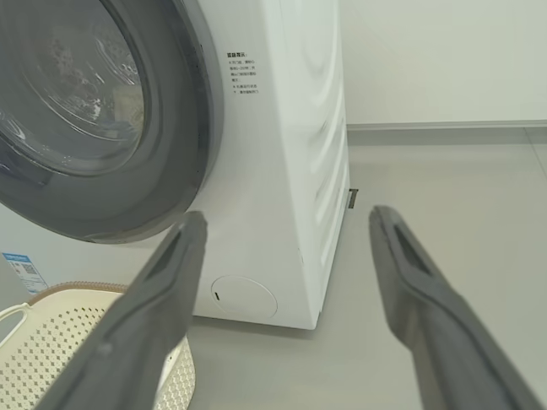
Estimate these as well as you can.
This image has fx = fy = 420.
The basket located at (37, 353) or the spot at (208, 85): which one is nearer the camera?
spot at (208, 85)

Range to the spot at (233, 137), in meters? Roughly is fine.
0.49

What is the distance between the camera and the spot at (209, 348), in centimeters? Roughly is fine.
72

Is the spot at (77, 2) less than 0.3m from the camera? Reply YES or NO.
NO.

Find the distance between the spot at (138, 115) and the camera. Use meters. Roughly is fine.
0.57

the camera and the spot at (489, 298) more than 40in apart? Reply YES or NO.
NO.

